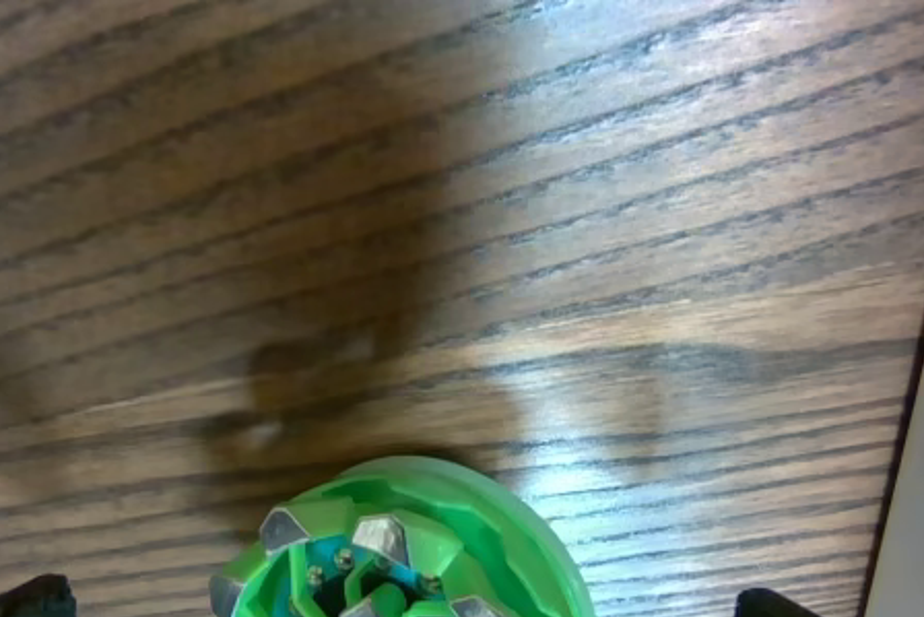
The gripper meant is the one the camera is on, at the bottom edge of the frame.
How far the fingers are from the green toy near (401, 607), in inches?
0.5
